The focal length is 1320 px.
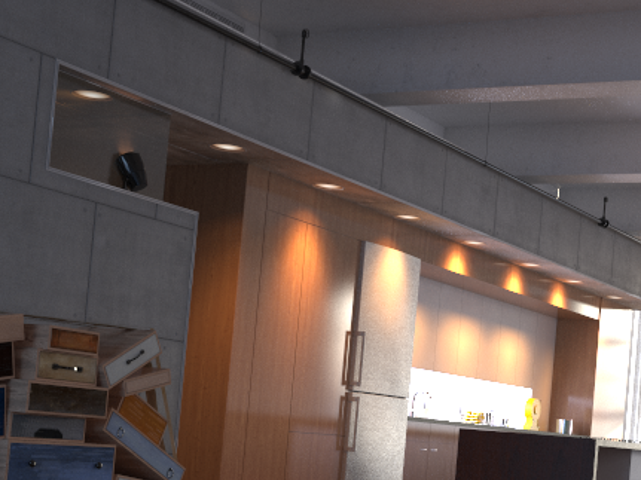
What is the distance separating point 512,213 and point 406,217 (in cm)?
142

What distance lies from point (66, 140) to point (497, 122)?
240 inches

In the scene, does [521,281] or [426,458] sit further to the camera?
[521,281]

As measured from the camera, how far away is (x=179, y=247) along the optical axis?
8.27 metres

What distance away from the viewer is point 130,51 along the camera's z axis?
7944 millimetres

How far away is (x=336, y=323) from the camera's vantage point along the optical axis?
10.6 meters

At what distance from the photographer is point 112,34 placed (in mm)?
7822

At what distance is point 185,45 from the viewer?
835 centimetres

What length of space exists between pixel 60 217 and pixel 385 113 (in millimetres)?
3376

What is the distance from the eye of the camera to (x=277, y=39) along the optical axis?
35.9 ft

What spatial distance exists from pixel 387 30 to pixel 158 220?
3.08m

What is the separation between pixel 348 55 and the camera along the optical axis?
10.5m

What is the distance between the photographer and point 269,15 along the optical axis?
10420 millimetres

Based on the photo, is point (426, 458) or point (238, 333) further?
point (426, 458)

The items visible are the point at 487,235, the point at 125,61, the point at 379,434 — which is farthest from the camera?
the point at 487,235

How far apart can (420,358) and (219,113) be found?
4.95 meters

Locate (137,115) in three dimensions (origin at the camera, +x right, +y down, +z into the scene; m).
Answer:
(-1.07, -0.72, 8.14)

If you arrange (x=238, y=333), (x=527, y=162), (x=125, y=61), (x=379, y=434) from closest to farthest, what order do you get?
1. (x=125, y=61)
2. (x=238, y=333)
3. (x=379, y=434)
4. (x=527, y=162)

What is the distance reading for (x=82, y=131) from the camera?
7761mm

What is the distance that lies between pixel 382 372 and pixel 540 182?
118 inches

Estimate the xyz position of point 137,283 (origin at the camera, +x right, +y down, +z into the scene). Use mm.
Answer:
(-1063, 263, 7956)

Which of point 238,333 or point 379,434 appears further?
point 379,434

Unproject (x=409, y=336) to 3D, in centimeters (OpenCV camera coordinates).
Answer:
(77, 84, 1151)
